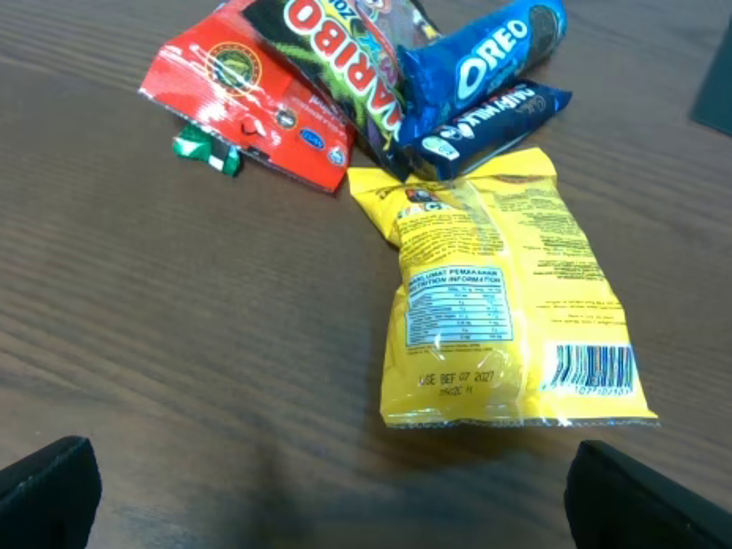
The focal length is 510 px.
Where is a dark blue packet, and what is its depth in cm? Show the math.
Pixel: (480, 133)
Edges: (477, 106), (503, 150)
Span in pixels = √((503 - 477)² + (150 - 106)²) = 51 px
Physical span ≈ 2.9 cm
Depth = focal length × physical span / span in pixels = 510 × 2.9 / 51 = 29.0 cm
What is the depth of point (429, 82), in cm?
27.4
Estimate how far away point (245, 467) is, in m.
0.195
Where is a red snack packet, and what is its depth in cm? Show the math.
Pixel: (218, 79)
Edges: (178, 37), (352, 135)
Span in pixels = √((352 - 178)² + (135 - 37)²) = 200 px
Physical span ≈ 10.3 cm
Depth = focal length × physical span / span in pixels = 510 × 10.3 / 200 = 26.3 cm
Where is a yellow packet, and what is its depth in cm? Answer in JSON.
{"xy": [508, 354], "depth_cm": 19.2}
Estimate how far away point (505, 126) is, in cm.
29.6
